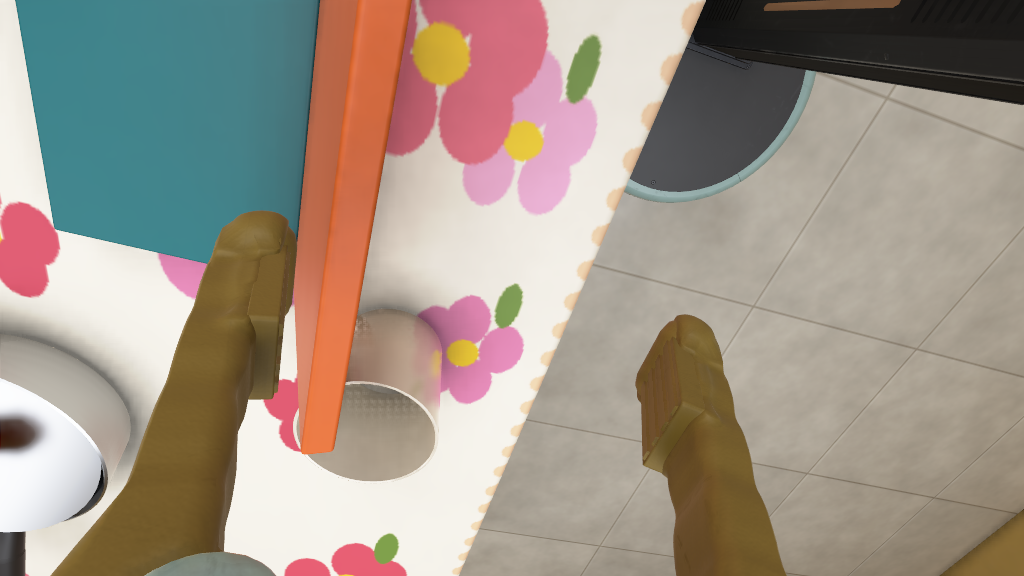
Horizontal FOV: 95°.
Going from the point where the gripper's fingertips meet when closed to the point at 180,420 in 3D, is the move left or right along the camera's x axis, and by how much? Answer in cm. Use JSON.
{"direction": "left", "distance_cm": 3.9}

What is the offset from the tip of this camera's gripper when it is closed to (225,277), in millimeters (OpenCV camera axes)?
(-51, -8, -38)

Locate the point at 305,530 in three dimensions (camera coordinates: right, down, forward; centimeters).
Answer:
(-21.1, 24.8, 48.6)

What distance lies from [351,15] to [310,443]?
0.166 meters

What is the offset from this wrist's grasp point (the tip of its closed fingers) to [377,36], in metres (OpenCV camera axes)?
(-0.029, -0.075, -0.005)

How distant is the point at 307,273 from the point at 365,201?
0.083 meters

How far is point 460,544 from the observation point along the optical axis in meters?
0.509

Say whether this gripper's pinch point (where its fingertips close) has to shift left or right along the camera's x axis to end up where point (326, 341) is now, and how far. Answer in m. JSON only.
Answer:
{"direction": "left", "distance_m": 0.062}

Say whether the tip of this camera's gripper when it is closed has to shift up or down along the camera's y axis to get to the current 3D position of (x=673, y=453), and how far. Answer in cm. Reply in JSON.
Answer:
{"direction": "down", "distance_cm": 3.2}

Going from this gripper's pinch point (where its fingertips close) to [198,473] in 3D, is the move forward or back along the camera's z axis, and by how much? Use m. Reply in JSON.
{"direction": "back", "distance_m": 0.074}

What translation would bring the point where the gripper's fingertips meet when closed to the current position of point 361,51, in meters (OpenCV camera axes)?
(-0.034, -0.071, -0.004)

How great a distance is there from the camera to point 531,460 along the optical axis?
154.1 centimetres

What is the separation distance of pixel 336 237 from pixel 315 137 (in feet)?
0.283

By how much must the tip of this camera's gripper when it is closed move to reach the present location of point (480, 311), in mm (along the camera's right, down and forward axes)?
(-16, 12, 229)

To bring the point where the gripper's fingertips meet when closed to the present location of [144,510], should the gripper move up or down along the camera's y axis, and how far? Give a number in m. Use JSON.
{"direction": "down", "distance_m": 0.020}

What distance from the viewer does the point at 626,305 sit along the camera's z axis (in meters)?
1.262

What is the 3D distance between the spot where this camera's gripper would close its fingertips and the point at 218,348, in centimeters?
6.9

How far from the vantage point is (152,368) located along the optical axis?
0.377 meters

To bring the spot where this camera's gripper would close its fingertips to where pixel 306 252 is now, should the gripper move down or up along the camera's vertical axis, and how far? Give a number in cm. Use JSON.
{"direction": "up", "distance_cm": 2.3}

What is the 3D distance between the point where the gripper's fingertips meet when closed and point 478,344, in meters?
0.249
